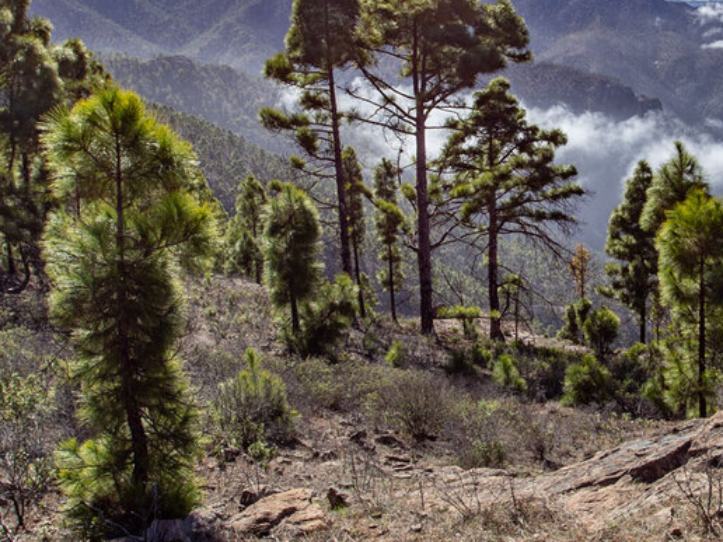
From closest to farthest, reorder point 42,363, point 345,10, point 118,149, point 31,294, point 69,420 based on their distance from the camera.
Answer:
point 118,149 → point 69,420 → point 42,363 → point 345,10 → point 31,294

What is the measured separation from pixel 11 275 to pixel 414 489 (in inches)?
914

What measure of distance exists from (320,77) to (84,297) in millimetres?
12644

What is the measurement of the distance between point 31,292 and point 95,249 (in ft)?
61.8

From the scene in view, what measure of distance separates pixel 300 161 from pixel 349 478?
11.1 metres

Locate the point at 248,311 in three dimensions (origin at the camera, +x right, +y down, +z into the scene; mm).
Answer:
(-3205, 1125, 26120)

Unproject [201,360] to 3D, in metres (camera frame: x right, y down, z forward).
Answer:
(-2.76, 1.58, 15.83)

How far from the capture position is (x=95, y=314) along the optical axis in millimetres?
8328

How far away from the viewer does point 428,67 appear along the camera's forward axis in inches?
724

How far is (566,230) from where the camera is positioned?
21.5 meters

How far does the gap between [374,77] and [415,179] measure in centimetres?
471

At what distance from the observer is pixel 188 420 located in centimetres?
867

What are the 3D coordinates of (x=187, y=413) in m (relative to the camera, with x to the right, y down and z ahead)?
(-1.61, 1.39, 8.64)

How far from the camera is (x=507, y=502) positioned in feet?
28.9

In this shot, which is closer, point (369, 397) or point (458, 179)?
point (369, 397)

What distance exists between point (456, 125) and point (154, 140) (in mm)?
12752

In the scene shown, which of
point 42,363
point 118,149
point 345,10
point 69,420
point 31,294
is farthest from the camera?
point 31,294

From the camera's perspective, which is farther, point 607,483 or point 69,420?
point 69,420

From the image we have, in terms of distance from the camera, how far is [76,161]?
26.7ft

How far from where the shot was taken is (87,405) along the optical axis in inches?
341

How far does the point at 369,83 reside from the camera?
61.8 feet

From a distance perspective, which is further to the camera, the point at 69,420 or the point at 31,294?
the point at 31,294

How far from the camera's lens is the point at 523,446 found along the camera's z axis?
11.9m
